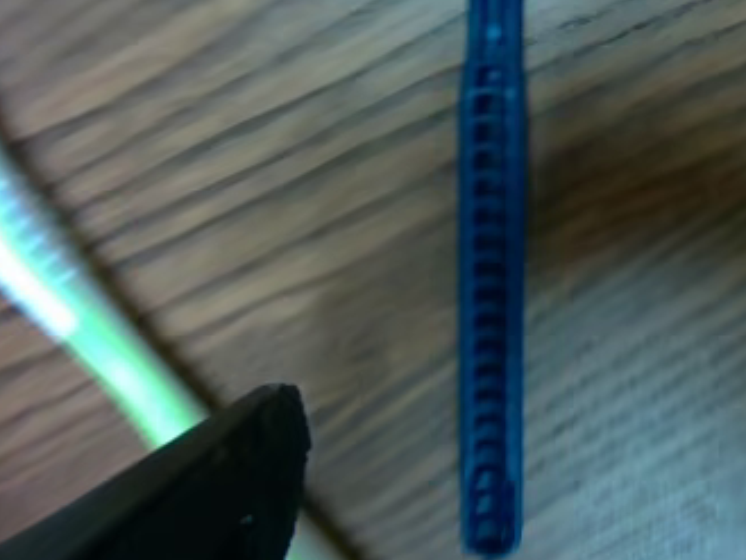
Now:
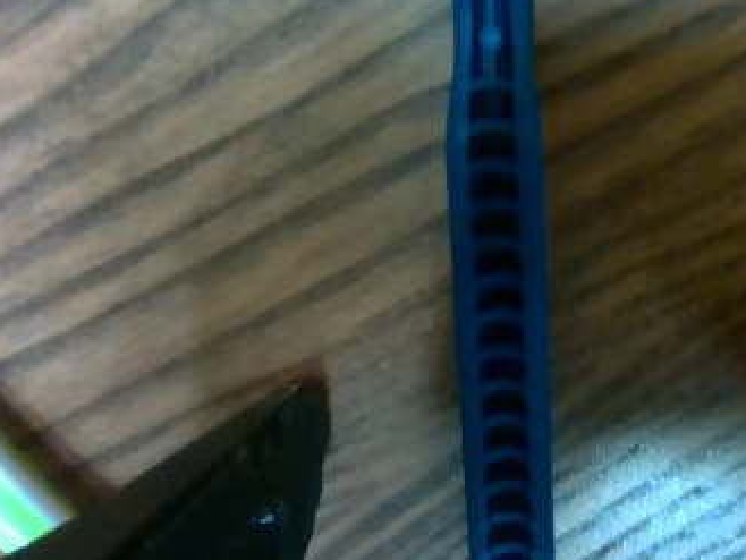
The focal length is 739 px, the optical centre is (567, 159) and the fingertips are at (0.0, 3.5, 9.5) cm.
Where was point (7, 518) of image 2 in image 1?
[124, 375]
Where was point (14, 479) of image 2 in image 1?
[128, 347]
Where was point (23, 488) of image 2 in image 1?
[134, 352]
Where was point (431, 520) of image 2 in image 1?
[432, 396]
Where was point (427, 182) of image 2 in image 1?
[444, 135]
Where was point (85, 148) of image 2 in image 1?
[199, 102]
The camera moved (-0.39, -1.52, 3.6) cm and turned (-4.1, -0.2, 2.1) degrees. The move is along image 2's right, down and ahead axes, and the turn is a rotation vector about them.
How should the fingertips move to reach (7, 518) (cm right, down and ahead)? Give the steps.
Match in image 1: (124, 375)
Lens distortion: small
Without the rotation = (124, 375) rotated by (4.1, 0.2, -2.1) degrees = (143, 334)
Shift in y = 334 − 518 = -184 px
Pixels from centre = 334 − 159 = 175 px
Depth = (focal length × move down − pixels from centre × move ahead) ÷ shift = (739 × (-1.52) − 175 × 3.6) ÷ (-184) = (-1123.28 − 630) ÷ (-184) = -1753.28 ÷ (-184) = 9.5 cm
Right of the camera = (x − centre x) × depth ÷ focal length = (7 − 567) × 9.5 ÷ 739 = -7.2 cm
Down from the camera = (y − centre y) × depth ÷ focal length = (518 − 159) × 9.5 ÷ 739 = 4.6 cm
From the fingertips = (right, down, depth) − fingertips = (-7.2, 4.6, 9.5) − (0.0, 3.5, 9.5) = (-7.2, 1.1, 0.0) cm
Between the fingers? no
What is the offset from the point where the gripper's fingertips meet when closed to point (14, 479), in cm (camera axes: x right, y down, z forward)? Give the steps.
Match in image 1: (128, 347)
Lens distortion: small
Without the rotation = (128, 347) rotated by (4.1, 0.2, -2.1) degrees = (145, 307)
Shift in y = 307 − 479 = -172 px
Pixels from centre = 307 − 159 = 148 px
Depth = (focal length × move down − pixels from centre × move ahead) ÷ shift = (739 × (-1.52) − 148 × 3.6) ÷ (-172) = (-1123.28 − 532.8) ÷ (-172) = -1656.08 ÷ (-172) = 9.6 cm
Right of the camera = (x − centre x) × depth ÷ focal length = (14 − 567) × 9.6 ÷ 739 = -7.2 cm
Down from the camera = (y − centre y) × depth ÷ focal length = (479 − 159) × 9.6 ÷ 739 = 4.2 cm
From the fingertips = (right, down, depth) − fingertips = (-7.2, 4.2, 9.6) − (0.0, 3.5, 9.5) = (-7.2, 0.7, 0.1) cm
Between the fingers? no
